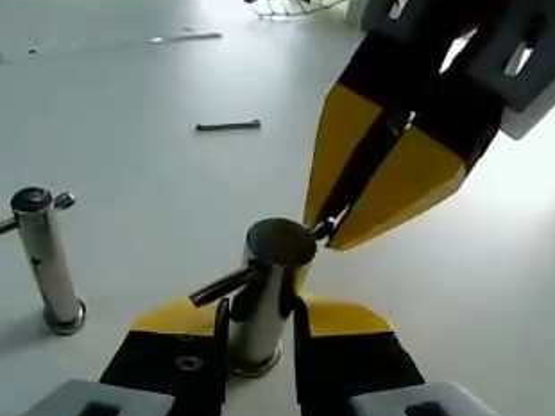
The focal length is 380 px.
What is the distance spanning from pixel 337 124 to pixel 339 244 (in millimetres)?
38

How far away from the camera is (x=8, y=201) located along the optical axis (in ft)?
0.551

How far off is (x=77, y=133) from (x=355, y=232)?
0.206 m

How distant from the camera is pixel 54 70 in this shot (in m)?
0.296

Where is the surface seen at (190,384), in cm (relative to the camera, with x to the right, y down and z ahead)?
(-1.7, 3.8, 7.2)

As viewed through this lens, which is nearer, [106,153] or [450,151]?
[450,151]

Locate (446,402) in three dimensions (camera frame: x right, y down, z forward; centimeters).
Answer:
(3.2, 3.9, 6.1)

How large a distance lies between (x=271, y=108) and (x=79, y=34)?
0.273 meters

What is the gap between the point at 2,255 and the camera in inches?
5.64

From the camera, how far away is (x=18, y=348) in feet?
0.378

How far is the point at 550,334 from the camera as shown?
0.172 m

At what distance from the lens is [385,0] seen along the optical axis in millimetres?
111

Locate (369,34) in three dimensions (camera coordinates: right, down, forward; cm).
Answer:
(3.2, -5.6, 11.4)

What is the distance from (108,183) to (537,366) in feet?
0.850

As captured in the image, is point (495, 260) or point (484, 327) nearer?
point (484, 327)

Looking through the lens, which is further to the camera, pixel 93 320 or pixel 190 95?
pixel 190 95

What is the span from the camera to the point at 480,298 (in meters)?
0.190

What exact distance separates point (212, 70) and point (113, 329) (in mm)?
296

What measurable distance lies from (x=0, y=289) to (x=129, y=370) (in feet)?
0.343

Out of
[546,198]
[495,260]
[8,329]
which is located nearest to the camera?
[8,329]

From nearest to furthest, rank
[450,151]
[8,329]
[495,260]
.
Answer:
[450,151], [8,329], [495,260]

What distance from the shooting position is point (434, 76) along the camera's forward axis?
11.1 centimetres

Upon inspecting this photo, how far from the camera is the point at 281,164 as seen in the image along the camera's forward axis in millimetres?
257
